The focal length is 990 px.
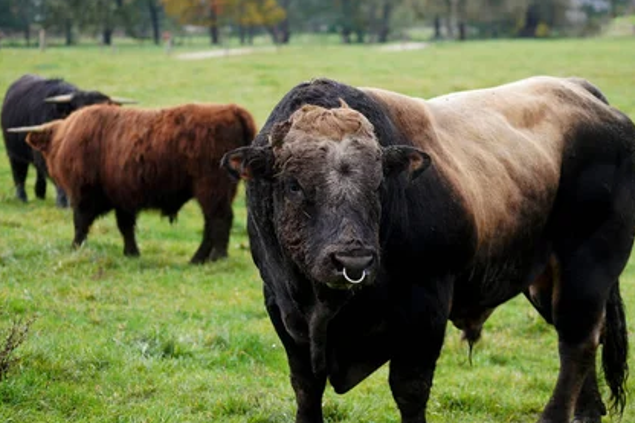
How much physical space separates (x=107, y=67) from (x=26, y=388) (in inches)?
1049

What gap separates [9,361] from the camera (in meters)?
6.38

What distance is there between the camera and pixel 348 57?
4216 cm

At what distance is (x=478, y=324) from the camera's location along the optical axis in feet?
20.8

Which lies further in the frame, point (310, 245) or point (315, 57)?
point (315, 57)

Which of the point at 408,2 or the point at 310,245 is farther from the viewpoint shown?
the point at 408,2

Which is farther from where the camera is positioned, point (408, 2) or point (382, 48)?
point (408, 2)

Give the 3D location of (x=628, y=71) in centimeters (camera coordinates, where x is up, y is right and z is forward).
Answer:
(488, 1079, 3387)

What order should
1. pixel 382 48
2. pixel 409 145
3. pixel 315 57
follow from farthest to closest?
pixel 382 48, pixel 315 57, pixel 409 145

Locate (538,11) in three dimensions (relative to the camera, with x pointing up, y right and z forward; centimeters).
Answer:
(1562, 1722, 7649)

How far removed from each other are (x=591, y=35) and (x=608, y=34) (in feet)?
4.42

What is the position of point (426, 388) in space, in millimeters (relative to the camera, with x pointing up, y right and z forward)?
(-971, 598, 5396)

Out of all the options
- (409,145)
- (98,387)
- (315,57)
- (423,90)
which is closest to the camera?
(409,145)

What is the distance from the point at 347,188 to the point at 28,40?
52.8m

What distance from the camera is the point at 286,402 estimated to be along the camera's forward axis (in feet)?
21.8

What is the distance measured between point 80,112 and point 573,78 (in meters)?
7.10

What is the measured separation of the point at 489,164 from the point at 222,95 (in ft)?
64.4

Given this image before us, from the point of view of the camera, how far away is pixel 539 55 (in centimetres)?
4241

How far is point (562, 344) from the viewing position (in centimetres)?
641

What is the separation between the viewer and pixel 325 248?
4519 mm

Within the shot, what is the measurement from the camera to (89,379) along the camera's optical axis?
6.68 metres

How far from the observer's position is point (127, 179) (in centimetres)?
1176

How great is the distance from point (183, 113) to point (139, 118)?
57cm
